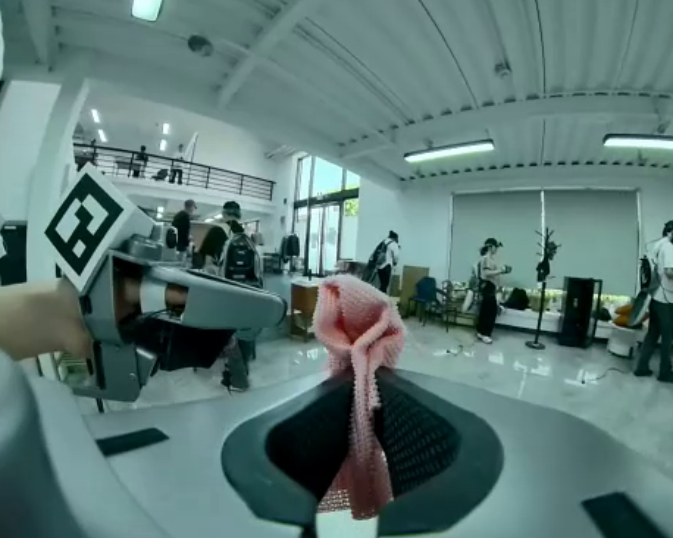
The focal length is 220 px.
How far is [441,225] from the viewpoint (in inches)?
165.95

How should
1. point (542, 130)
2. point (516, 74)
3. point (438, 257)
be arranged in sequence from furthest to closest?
point (438, 257), point (542, 130), point (516, 74)

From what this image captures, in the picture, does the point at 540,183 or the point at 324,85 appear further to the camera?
the point at 540,183

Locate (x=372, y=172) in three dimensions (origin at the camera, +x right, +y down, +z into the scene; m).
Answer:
(0.669, -1.867, 4.021)

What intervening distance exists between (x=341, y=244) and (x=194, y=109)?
413.8cm

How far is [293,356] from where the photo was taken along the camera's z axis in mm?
2560

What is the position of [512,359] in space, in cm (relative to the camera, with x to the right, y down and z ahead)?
(216.8, 118.2, 218.3)

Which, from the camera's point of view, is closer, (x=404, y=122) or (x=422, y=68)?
(x=422, y=68)

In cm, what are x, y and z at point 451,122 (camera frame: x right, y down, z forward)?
(131.9, -173.2, 208.4)

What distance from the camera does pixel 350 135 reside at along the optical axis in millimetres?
2993

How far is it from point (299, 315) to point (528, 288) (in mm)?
3964

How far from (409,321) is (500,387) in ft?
7.59

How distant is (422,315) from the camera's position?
408.5 centimetres

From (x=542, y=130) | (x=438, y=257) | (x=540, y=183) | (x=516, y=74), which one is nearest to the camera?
(x=516, y=74)

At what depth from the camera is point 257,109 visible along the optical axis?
235.2 cm

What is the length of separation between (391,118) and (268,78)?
1531mm

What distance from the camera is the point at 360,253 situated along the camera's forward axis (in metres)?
5.56

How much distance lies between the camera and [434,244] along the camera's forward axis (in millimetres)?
4330

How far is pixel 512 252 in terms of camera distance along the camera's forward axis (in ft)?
10.89

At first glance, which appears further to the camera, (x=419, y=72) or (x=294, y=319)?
(x=294, y=319)

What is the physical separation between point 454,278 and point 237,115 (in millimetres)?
4545

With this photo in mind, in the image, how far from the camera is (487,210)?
142.76 inches

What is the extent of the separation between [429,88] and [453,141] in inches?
50.11
